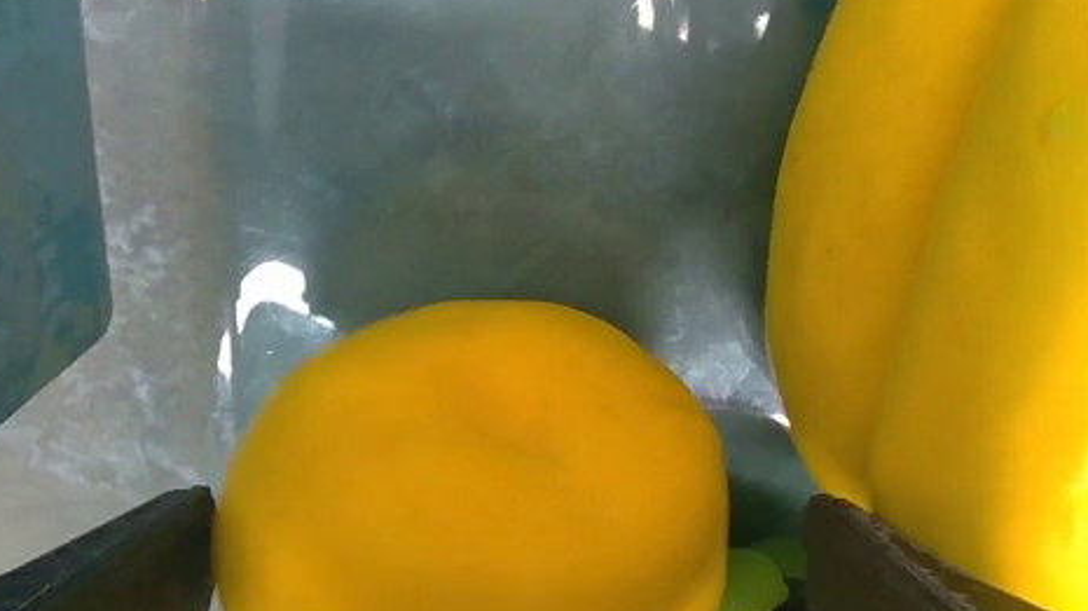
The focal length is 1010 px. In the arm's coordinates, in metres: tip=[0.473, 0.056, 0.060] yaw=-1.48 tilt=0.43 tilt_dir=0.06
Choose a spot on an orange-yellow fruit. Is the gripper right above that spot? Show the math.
Orange-yellow fruit: at (471, 539)
Going straight down, the gripper lands at: (507, 513)
Gap right in the picture ≈ -0.003 m
Gap up in the picture ≈ 0.006 m (measured in the arm's xy plane; from this camera angle, the point appears below the landing spot)
Picture right, in the arm's axes = (cos(yaw), sin(yaw)) = (cos(-1.48), sin(-1.48)) = (0.091, -0.996)
Picture up, in the arm's axes = (-sin(yaw), cos(yaw)) = (0.996, 0.091)
Move = gap right × picture right + gap up × picture up = -0.003 × (0.091, -0.996) + 0.006 × (0.996, 0.091) = (0.006, 0.004) m
New position = tip + move = (0.473, 0.056) + (0.006, 0.004) = (0.479, 0.060) m
Length of the move = √(0.006² + 0.004²) = 0.007 m
Lined up (within 0.02 m)? 0.007 < 0.02, so yes
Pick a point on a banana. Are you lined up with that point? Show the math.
Banana: at (1051, 129)
Going straight down, the gripper lands at: (507, 513)
Gap right in the picture ≈ 0.057 m
Gap up in the picture ≈ 0.062 m
Picture right, in the arm's axes = (cos(yaw), sin(yaw)) = (cos(-1.48), sin(-1.48)) = (0.091, -0.996)
Picture up, in the arm's axes = (-sin(yaw), cos(yaw)) = (0.996, 0.091)
Move = gap right × picture right + gap up × picture up = 0.057 × (0.091, -0.996) + 0.062 × (0.996, 0.091) = (0.067, -0.051) m
New position = tip + move = (0.473, 0.056) + (0.067, -0.051) = (0.540, 0.005) m
Length of the move = √(0.067² + (-0.051)²) = 0.084 m
Lined up (within 0.02 m)? 0.084 ≥ 0.02, so no
